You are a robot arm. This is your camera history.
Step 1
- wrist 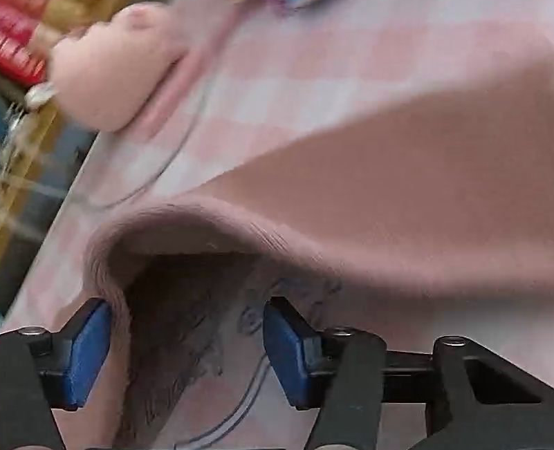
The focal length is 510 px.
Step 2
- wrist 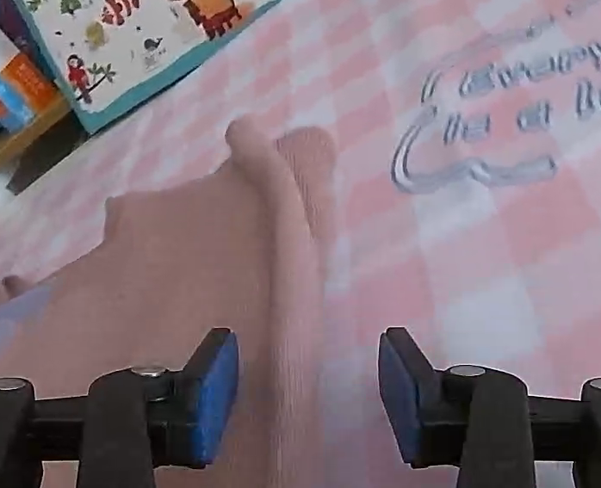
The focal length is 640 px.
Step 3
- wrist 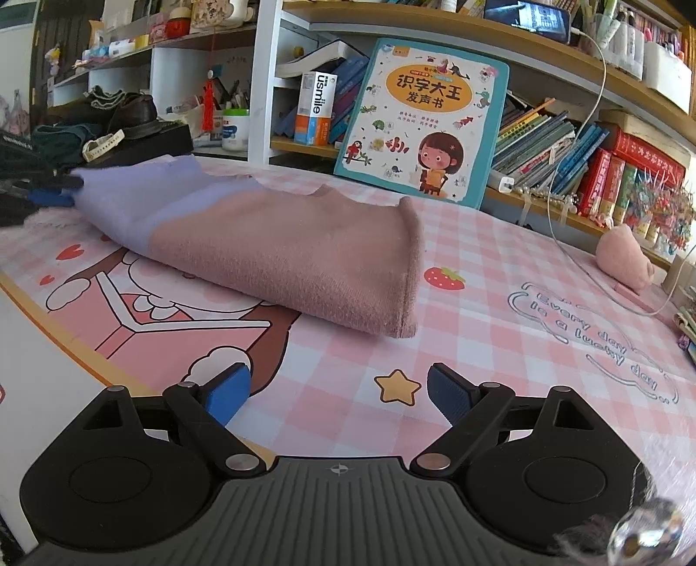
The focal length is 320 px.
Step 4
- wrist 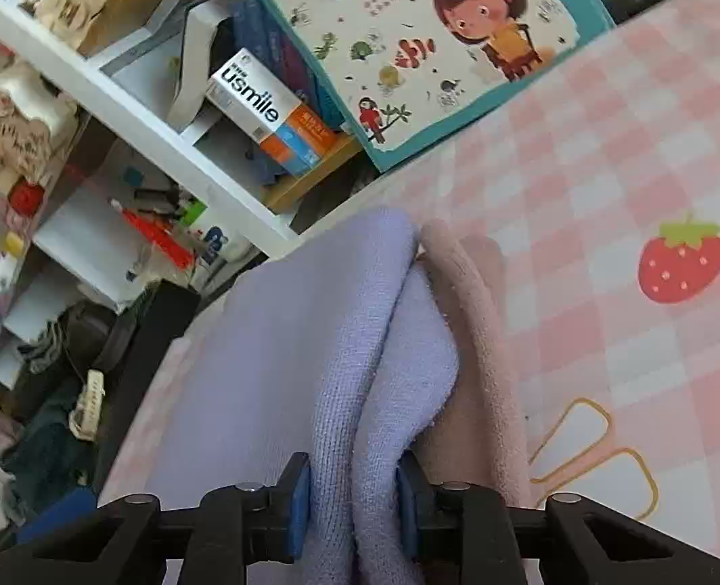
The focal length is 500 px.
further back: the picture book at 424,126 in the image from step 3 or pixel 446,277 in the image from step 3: the picture book at 424,126 in the image from step 3
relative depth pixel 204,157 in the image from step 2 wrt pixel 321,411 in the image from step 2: 18.9 cm
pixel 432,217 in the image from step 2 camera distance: 20.4 cm
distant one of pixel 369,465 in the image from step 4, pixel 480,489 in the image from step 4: pixel 369,465 in the image from step 4
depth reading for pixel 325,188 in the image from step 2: 24.9 cm
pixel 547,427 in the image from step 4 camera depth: 15.8 cm
